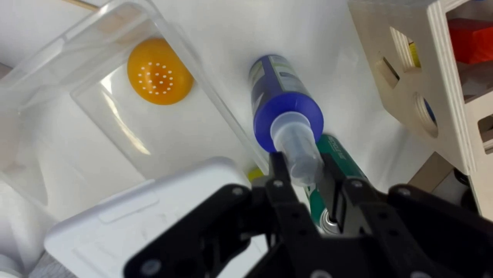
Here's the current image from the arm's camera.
Next: the green can or the slim translucent whitish cap located at x=291, y=133, which is closer to the camera? Reply in plain English.
Answer: That's the slim translucent whitish cap.
how wide would u say the slim translucent whitish cap located at x=291, y=133 is
I need it in inches. Reply in plain English.
Answer: Best guess: 0.8in.
